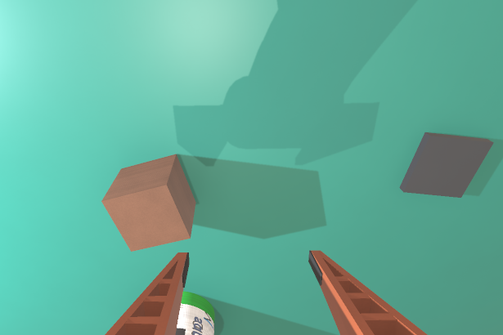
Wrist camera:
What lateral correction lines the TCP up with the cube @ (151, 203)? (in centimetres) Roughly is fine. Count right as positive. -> -6
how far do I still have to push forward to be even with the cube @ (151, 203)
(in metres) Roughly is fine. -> 0.06
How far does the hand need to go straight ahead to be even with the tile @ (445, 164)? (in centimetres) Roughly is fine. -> 9
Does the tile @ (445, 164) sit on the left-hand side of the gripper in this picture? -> no
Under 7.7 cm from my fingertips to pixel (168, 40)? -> no
